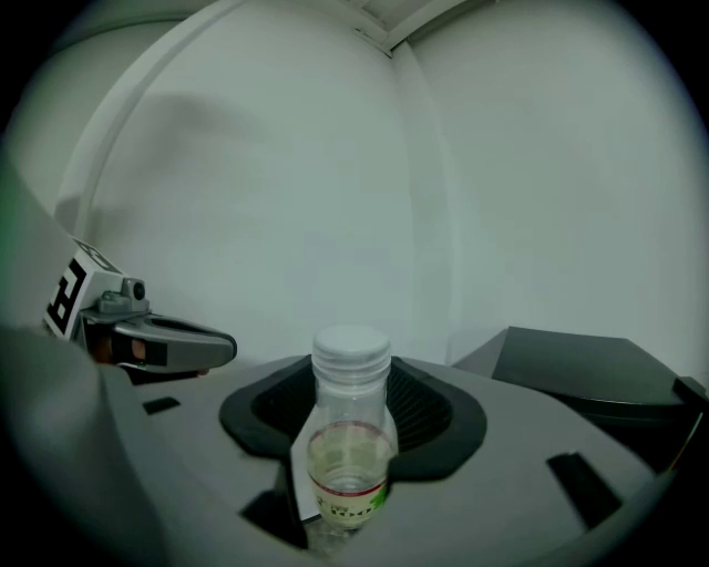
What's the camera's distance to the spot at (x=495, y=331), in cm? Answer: 41.6 cm
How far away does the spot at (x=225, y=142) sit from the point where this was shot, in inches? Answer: 9.9 in
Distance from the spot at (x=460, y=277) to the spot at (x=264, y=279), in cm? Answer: 56.7 cm
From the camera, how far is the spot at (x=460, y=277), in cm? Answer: 49.8 cm
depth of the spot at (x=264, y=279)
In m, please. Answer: 0.328 m
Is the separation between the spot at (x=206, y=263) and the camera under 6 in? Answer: No
